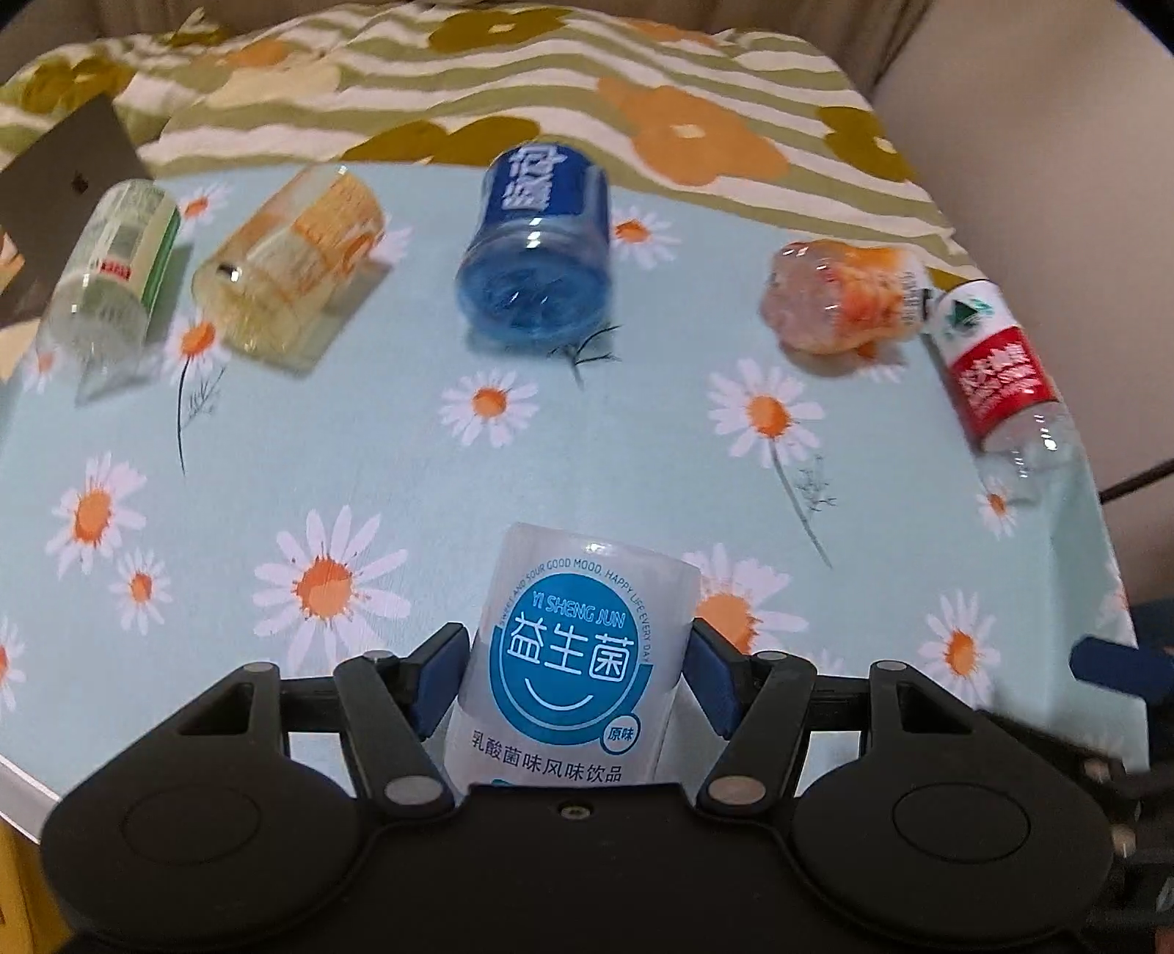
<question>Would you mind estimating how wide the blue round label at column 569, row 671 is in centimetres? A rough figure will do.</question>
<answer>around 4 centimeters</answer>
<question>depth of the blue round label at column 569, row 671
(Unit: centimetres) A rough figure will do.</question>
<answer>around 12 centimeters</answer>
